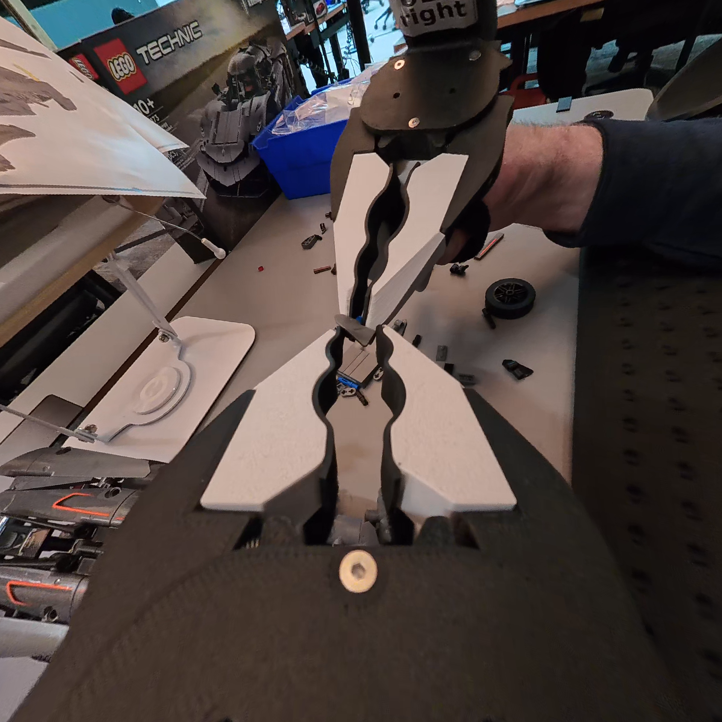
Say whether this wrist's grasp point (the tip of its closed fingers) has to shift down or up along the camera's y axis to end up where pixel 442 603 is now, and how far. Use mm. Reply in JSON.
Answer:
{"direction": "down", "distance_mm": 52}

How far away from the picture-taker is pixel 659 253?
0.242 meters

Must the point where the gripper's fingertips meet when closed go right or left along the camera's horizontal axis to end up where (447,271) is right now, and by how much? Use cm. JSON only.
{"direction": "right", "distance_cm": 9.9}

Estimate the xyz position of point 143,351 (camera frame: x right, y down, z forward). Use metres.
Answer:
(-0.301, -0.013, 0.420)

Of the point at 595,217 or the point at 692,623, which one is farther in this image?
the point at 595,217

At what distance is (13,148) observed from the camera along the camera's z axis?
0.198 m

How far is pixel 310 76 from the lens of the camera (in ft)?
9.172

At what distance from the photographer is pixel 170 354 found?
0.390 metres

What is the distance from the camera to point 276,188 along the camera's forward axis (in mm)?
590

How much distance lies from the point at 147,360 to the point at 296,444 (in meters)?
0.416

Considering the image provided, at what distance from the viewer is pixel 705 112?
10.12 inches

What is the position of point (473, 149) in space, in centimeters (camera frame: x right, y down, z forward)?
(5.4, -10.2, 14.6)

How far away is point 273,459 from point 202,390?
31.0 cm

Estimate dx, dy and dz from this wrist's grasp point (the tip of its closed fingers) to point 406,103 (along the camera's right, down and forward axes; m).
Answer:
(0.024, -0.120, 0.008)

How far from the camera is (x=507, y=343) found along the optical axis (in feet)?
0.893

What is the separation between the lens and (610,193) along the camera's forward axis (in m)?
0.215

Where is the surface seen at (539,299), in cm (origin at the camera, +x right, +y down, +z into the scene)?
(17.0, -5.8, 28.9)

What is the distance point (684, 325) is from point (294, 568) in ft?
0.988

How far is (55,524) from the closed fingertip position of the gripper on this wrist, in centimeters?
22.1

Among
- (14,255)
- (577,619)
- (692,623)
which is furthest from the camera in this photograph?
(14,255)

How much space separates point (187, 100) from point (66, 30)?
6.723m

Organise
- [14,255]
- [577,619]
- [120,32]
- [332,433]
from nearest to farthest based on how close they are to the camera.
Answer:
[577,619]
[332,433]
[14,255]
[120,32]

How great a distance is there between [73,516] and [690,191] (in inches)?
18.06

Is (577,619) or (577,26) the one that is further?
(577,26)

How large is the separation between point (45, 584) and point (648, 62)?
2568mm

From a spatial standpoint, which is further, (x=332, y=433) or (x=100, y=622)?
(x=332, y=433)

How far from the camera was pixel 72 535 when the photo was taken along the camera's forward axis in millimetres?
185
